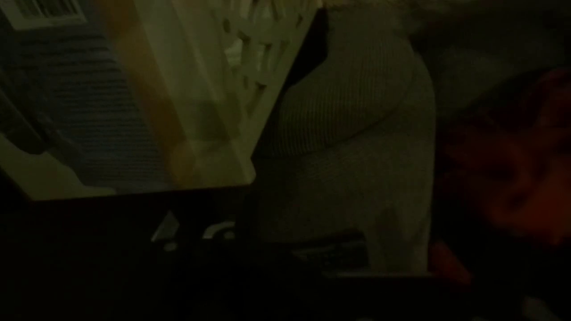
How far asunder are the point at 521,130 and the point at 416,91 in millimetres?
171

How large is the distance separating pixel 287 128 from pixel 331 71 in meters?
0.139

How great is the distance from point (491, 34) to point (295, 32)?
31.3 cm

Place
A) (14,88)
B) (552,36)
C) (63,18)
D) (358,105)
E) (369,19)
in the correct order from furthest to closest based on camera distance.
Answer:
(369,19), (552,36), (358,105), (14,88), (63,18)

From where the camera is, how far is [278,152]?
41.4 cm

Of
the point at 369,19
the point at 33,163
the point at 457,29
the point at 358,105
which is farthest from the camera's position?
the point at 369,19

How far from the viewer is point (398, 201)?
44.5 centimetres

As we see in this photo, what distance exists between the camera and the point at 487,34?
514mm

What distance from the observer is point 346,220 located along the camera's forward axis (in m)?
0.431

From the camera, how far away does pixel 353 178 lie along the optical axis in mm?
411

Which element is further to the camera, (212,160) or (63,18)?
(212,160)

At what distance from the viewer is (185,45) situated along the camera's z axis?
0.228m

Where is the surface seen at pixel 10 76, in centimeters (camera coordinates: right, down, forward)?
(-22.4, -6.9, 26.4)

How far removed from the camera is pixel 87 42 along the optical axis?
9.33 inches

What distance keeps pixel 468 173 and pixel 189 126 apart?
1.460 ft

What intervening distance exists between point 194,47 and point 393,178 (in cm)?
30.9

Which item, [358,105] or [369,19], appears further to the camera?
[369,19]

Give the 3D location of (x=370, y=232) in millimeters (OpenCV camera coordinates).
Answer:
(112, 94, 441)

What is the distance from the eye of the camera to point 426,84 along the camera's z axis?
1.709 feet

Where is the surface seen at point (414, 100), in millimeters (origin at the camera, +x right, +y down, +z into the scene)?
(186, -92, 481)

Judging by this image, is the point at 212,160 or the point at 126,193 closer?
the point at 212,160

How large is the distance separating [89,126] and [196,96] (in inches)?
4.42

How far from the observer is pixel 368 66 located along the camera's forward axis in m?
0.487
